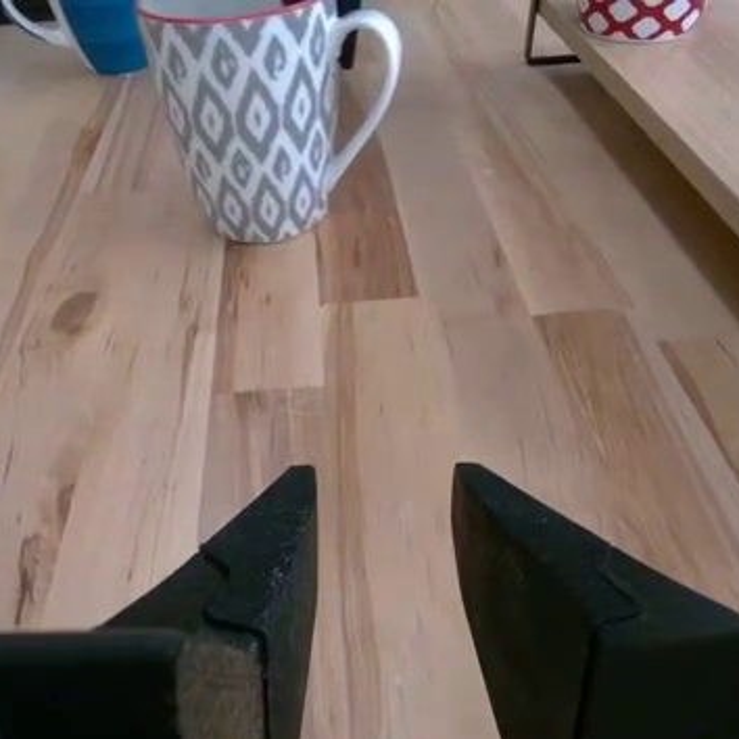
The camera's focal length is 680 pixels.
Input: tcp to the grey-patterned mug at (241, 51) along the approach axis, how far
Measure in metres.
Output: 0.205 metres or so.
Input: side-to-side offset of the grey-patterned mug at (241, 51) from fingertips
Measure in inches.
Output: I'd say 1.8 inches to the left.
